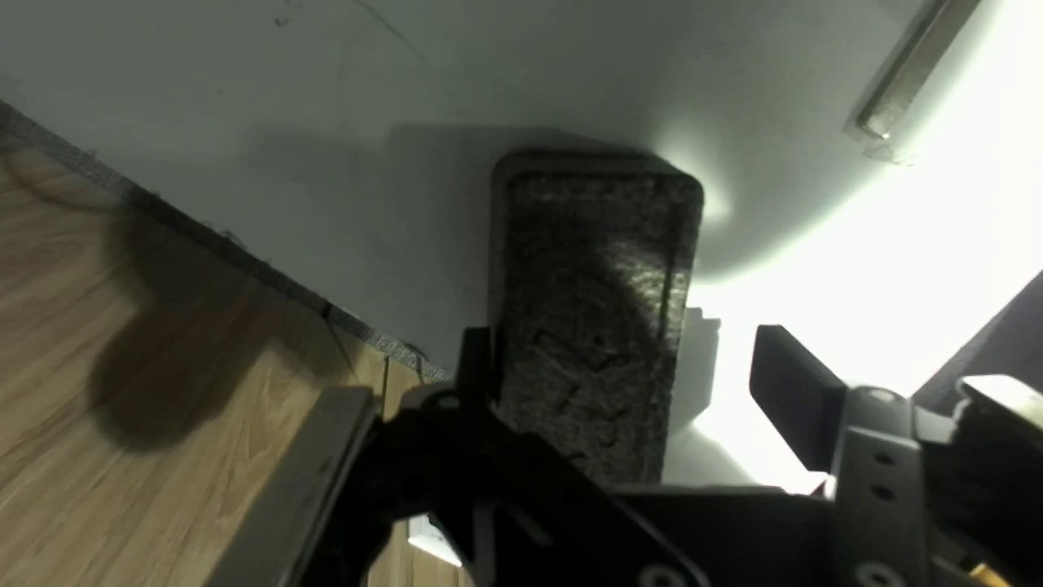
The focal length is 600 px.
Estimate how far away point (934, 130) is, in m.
0.18
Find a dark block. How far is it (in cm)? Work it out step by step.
Pixel: (594, 276)
Endpoints: (490, 298), (681, 328)
Size in the image = √((681 - 490)² + (328 - 298)²) = 193 px
Real size ≈ 5.1 cm
Depth = focal length × real size / size in the image = 600 × 5.1 / 193 = 15.9 cm
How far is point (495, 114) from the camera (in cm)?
15.8
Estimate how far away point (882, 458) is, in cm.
9.5
